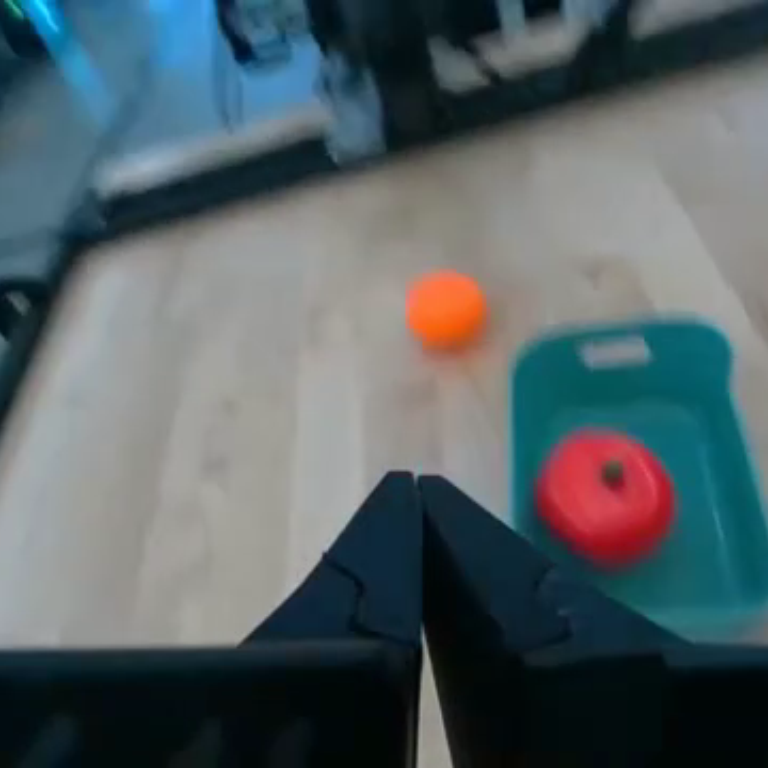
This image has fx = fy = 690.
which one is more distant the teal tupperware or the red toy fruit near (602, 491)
teal tupperware
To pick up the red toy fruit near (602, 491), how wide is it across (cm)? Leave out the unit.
5.8
